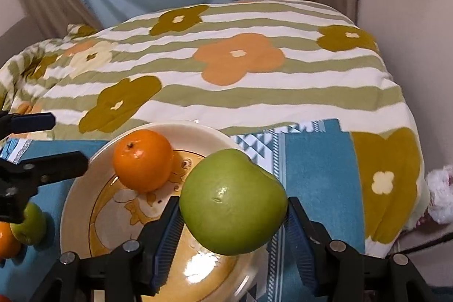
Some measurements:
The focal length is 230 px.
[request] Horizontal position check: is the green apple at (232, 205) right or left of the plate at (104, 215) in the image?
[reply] right
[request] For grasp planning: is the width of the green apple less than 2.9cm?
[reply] no
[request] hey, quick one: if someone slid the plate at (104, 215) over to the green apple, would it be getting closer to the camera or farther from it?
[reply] closer
